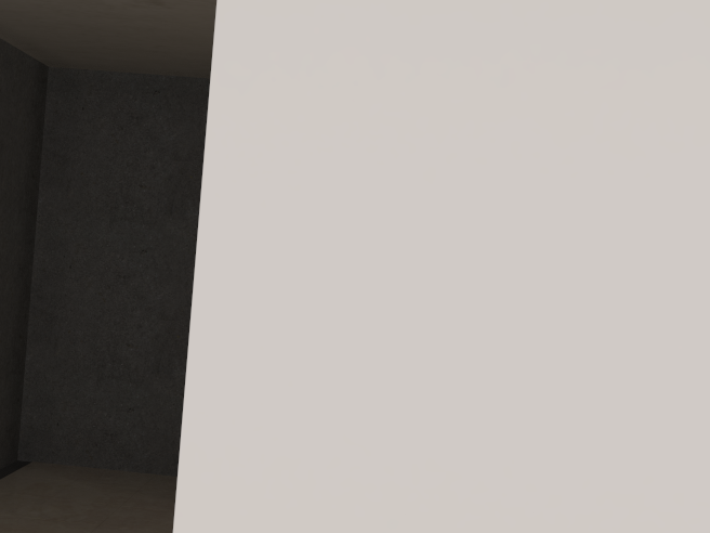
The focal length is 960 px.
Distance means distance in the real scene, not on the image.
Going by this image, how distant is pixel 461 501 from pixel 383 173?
75 cm

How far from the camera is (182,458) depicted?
7.09 feet

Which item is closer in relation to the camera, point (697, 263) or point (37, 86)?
point (697, 263)

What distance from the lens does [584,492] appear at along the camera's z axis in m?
2.13

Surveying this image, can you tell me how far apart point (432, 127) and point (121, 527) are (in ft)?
11.1

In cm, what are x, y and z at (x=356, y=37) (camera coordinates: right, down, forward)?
(0, -51, 215)

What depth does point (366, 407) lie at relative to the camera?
7.04 feet

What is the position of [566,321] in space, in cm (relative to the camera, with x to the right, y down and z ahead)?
(47, 12, 213)

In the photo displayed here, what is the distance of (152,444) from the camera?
5974 millimetres

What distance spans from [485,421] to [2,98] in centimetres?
413

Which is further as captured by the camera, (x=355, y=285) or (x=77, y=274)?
(x=77, y=274)

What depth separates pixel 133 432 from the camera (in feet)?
19.6

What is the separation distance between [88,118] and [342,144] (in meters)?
4.23

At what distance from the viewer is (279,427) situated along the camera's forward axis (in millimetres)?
2152

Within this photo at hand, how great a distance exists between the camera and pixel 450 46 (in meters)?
2.14

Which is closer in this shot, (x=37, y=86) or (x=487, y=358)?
(x=487, y=358)

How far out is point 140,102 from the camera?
598cm

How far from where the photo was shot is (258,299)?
84.9 inches

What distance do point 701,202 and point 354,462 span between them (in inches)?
37.4

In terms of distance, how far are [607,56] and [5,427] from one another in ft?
15.6

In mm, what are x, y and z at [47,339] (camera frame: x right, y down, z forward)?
(-1950, 463, 5998)
